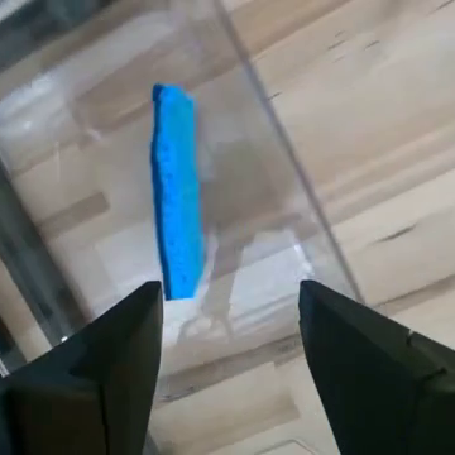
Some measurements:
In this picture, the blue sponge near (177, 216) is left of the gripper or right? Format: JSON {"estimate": "left"}
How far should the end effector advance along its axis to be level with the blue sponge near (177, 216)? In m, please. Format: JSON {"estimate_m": 0.087}
